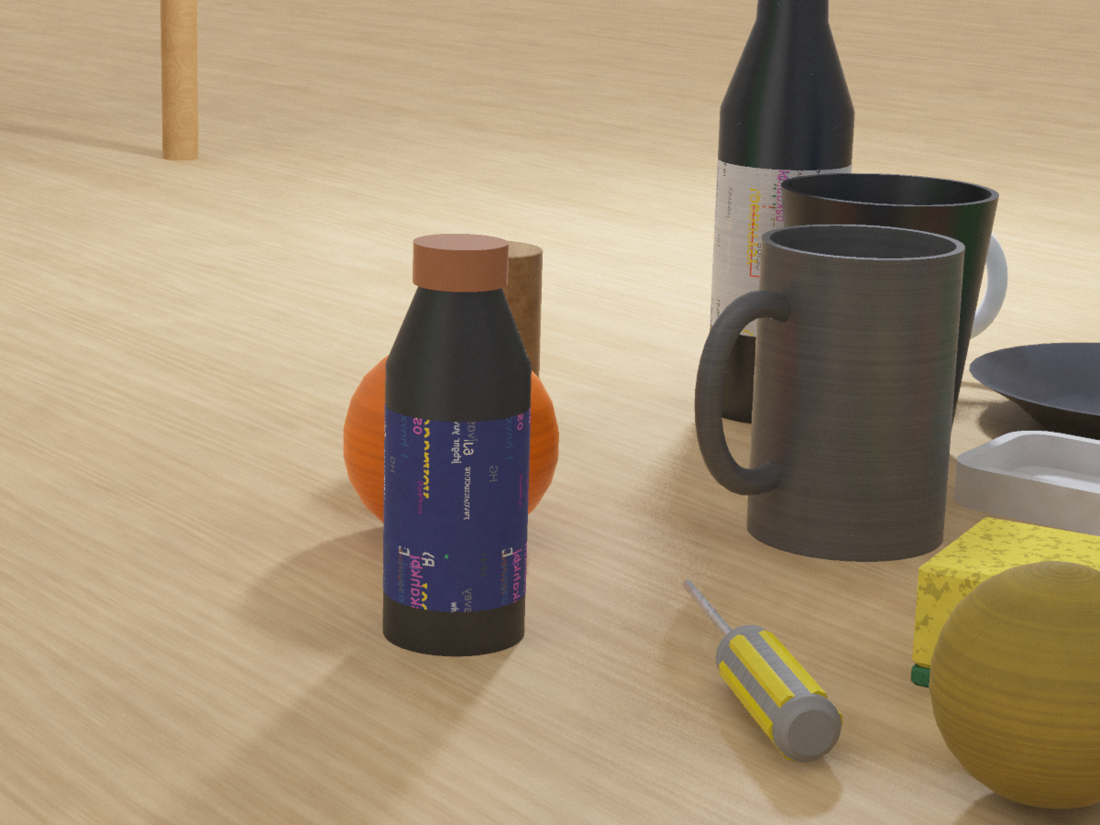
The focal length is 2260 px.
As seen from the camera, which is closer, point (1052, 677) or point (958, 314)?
point (1052, 677)

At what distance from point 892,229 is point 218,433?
305mm

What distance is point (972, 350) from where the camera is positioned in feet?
3.846

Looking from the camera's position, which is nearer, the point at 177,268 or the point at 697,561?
the point at 697,561

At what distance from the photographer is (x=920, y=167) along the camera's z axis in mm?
1837

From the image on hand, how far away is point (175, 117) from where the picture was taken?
174.9 centimetres

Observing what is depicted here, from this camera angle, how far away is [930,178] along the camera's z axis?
98.2cm

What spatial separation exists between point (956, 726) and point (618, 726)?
0.358ft

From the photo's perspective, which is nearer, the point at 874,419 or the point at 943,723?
the point at 943,723

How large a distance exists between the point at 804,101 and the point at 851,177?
4.0cm

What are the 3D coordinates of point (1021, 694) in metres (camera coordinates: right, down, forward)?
(0.122, 0.073, 0.583)

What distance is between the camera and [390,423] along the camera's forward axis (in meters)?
0.709

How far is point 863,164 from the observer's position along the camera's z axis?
1844 millimetres

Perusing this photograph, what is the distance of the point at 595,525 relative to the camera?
33.69 inches

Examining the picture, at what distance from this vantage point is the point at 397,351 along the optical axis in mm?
705

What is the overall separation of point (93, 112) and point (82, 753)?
1.477 meters

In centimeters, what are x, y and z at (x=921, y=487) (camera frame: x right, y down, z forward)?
(13.6, 2.7, 82.3)
